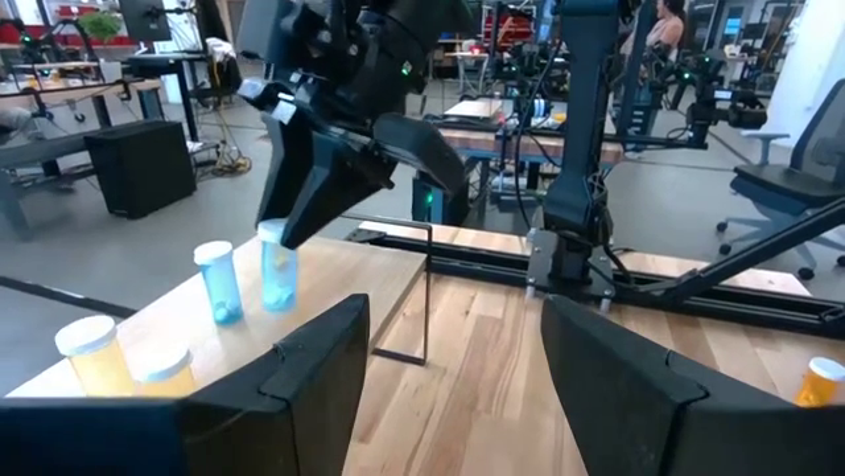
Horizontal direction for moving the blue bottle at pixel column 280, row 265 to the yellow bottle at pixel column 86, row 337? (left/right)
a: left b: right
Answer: a
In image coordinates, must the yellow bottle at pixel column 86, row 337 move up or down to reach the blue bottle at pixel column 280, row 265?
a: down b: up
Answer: b
